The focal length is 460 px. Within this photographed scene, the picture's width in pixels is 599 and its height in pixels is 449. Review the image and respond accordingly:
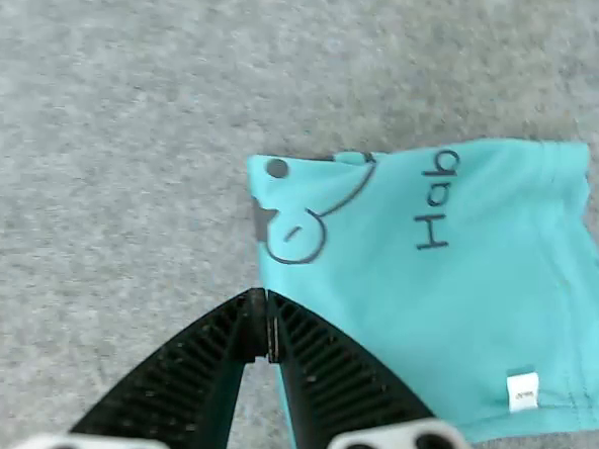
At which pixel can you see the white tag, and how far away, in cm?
(523, 390), 21.7 cm

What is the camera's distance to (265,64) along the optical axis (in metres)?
0.230

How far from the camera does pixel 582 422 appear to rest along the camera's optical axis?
0.221m

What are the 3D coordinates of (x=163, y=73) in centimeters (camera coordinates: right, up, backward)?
(-6.6, 7.4, -22.3)

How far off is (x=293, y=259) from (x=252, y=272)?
2.8 cm

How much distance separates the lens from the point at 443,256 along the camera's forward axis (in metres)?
0.217

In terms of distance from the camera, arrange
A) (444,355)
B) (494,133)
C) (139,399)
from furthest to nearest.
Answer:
1. (494,133)
2. (444,355)
3. (139,399)

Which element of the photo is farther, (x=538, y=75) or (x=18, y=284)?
(x=538, y=75)

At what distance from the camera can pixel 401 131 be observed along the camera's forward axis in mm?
237

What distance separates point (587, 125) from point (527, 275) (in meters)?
0.091

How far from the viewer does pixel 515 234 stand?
224 mm

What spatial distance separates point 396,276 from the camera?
0.207 metres

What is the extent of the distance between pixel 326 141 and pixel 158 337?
0.125 meters

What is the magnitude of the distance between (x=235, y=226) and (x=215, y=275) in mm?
26

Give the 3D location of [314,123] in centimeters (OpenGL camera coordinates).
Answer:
(0.7, 5.0, -23.1)

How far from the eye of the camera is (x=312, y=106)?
0.232 m

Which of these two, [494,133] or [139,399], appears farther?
[494,133]

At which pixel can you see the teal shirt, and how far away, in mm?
(436,291), 211 mm

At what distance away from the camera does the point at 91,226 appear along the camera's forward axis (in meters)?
0.214
